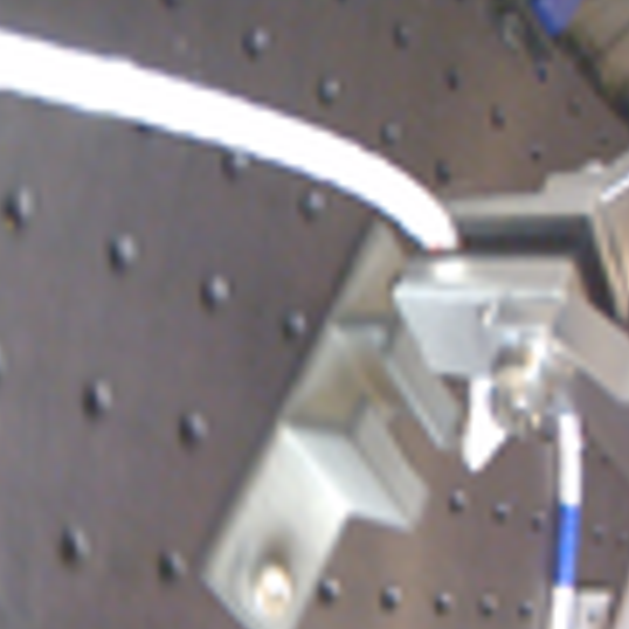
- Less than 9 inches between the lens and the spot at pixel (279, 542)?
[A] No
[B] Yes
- B
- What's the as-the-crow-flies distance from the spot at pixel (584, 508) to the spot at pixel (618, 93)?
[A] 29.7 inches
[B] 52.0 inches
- B
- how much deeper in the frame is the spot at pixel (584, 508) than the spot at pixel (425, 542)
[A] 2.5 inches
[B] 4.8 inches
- A
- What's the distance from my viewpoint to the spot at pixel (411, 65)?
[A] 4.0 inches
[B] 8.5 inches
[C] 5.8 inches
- B
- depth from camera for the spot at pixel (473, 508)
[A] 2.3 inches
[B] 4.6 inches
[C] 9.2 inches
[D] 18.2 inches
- C
